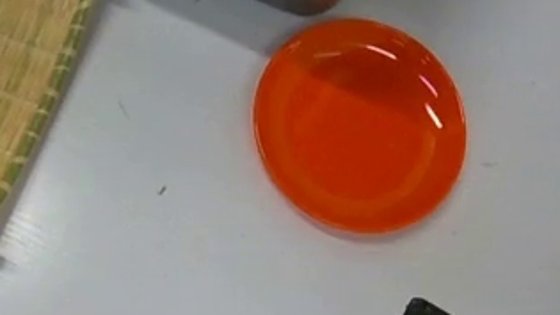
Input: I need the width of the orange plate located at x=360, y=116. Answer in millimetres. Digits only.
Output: 151
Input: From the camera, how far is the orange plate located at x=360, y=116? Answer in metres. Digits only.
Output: 0.488
